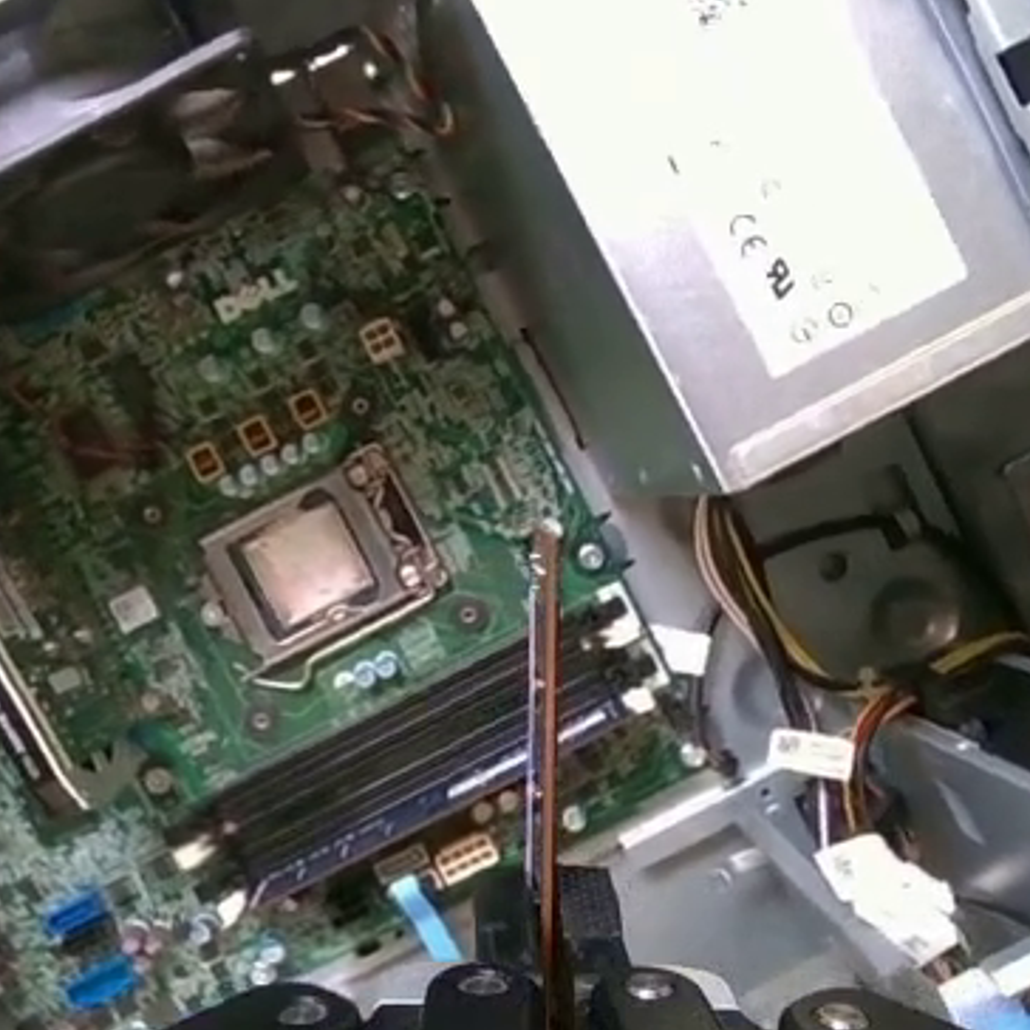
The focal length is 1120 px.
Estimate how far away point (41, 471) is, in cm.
35.9
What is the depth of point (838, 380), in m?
0.215
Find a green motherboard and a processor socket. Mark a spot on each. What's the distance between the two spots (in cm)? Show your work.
Green motherboard: pixel (233, 496), depth ≈ 35.8 cm
Processor socket: pixel (332, 561), depth ≈ 35.5 cm
Difference across the image ≈ 3.8 cm
Depth difference = 35.8 − 35.5 = 0.3 cm
Distance = √(difference across the image² + depth difference²) = √(3.8² + 0.3²) = 3.8 cm
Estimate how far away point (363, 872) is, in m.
0.363
